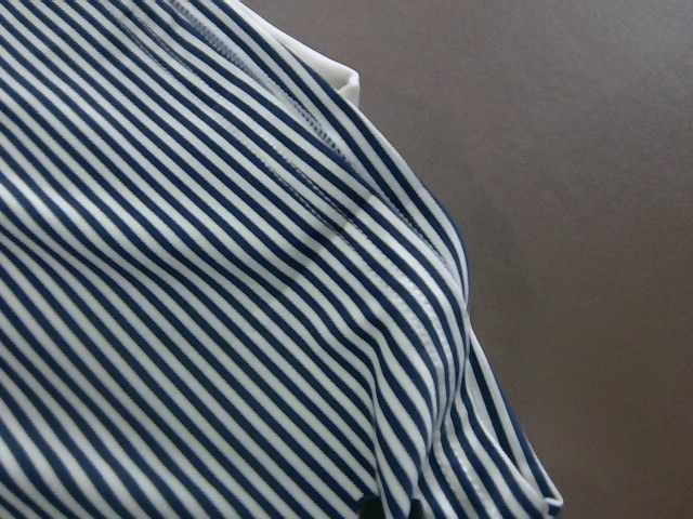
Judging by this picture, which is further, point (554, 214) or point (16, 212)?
point (554, 214)

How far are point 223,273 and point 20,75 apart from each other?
0.113m

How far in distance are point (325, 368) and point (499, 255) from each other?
0.257 feet

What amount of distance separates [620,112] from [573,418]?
0.127 m

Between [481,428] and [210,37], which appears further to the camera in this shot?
[210,37]

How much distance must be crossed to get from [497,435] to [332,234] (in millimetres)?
83

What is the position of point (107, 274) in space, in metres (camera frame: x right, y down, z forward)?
(-0.080, 0.005, 0.167)

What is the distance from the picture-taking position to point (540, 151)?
0.202 metres

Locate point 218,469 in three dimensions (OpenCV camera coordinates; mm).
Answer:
(-39, 64, 151)

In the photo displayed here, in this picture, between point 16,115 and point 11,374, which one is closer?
point 11,374

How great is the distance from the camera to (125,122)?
0.588 ft

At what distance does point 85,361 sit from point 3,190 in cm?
6.5

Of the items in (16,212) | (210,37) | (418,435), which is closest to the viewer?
(418,435)

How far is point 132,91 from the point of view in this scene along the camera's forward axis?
0.185 metres

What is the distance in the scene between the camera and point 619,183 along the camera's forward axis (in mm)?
198

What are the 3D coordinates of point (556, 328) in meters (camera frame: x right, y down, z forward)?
(0.074, 0.025, 0.179)

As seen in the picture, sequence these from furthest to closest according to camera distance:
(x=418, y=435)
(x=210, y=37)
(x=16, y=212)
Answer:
(x=210, y=37)
(x=16, y=212)
(x=418, y=435)

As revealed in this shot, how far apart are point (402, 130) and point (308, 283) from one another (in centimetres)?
7.9

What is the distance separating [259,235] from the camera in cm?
16.6

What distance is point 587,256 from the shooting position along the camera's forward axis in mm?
188

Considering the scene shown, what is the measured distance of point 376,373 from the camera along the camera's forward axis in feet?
0.515

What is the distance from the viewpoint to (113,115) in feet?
0.593

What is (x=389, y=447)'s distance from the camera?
0.483ft
